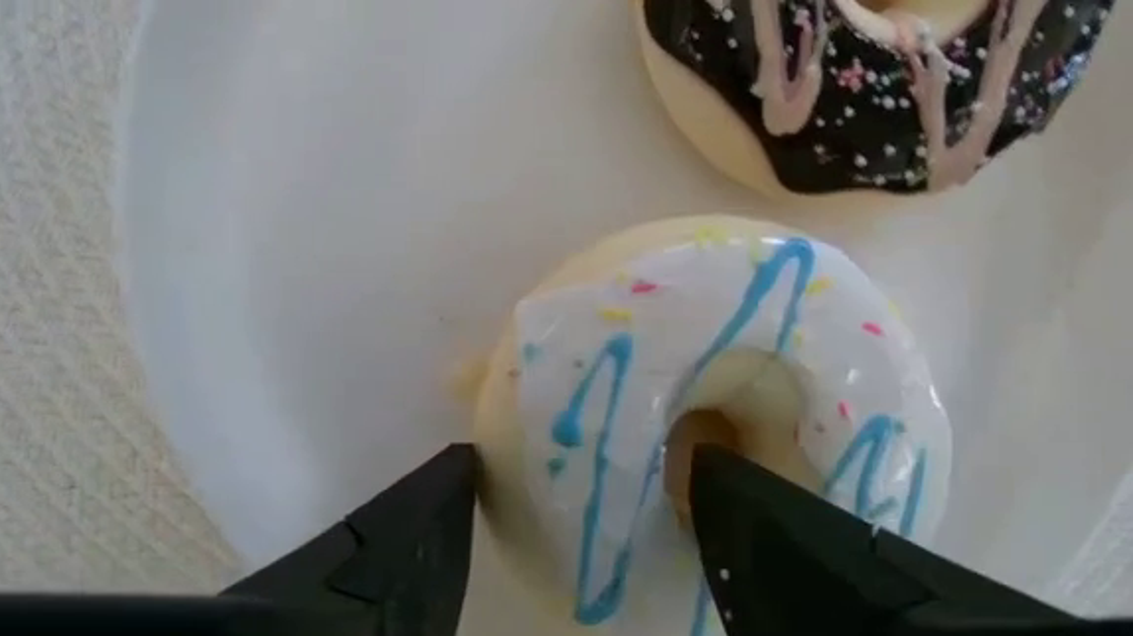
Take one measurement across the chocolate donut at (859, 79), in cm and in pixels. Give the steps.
Actual size ~ 6.9 cm
Edge pixels: (662, 99), (1064, 99)
Apparent size = 1064 - 662 = 402 px
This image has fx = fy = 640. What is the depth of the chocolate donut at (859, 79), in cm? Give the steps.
Distance = focal length * actual size / apparent size = 640 * 6.9 / 402 = 11.0 cm
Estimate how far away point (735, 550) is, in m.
0.081
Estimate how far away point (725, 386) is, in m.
0.106
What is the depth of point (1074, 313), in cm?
13.6
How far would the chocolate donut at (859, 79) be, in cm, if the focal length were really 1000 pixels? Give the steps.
Distance = focal length * actual size / apparent size = 1000 * 6.9 / 402 = 17.2 cm
